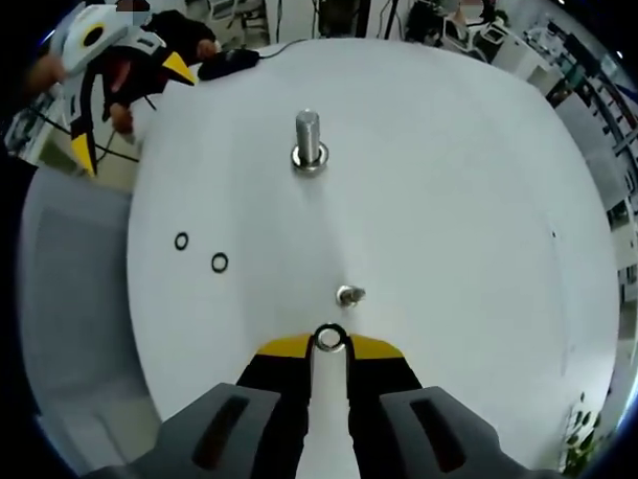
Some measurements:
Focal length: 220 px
Estimate how far the spot at pixel <463, 383> lies from the large bolt at <308, 141> in the physical scene. Give it in cm. Tell me briefly.
Just about 27.5 centimetres.
What is the distance between the spot at pixel <418, 153> and the spot at pixel <383, 278>, measured point to point, in cm? Tell me briefly.
It's about 15.1 centimetres.
camera to the large bolt at <308, 141> distance pls
Give it in cm. Tell me briefly.
About 17.1 centimetres from the camera.
What's the depth to the spot at pixel <454, 138>, in cm? Tell me briefly.
23.4 centimetres or so.
Please tell me whether the spot at pixel <487, 360> or the spot at pixel <418, 153> is farther from the camera. Tell me briefly.
The spot at pixel <418, 153> is the farther one.
